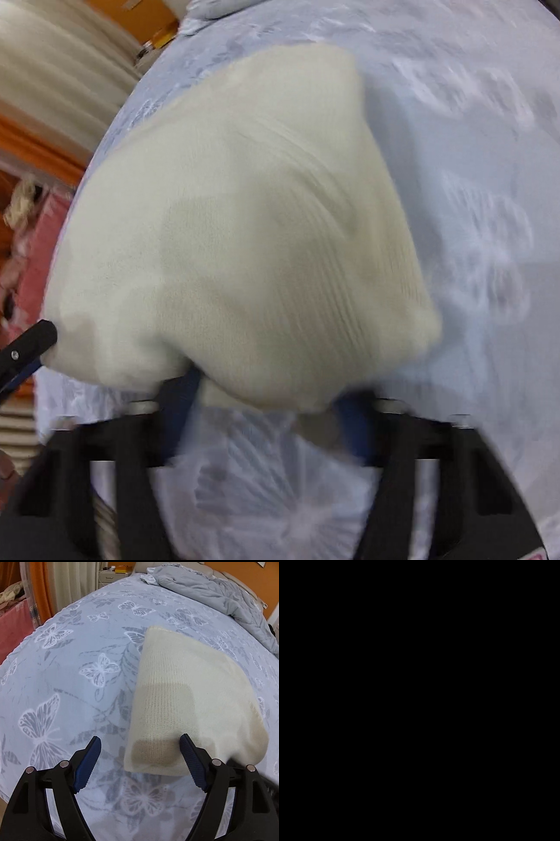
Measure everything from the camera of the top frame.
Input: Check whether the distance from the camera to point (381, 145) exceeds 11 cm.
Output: yes
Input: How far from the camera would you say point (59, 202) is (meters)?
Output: 0.93 m
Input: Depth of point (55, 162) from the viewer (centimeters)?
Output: 77 cm
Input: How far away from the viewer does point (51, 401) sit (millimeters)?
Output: 248 mm
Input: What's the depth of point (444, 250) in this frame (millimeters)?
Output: 111 mm
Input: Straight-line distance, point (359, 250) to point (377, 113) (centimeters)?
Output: 13 cm
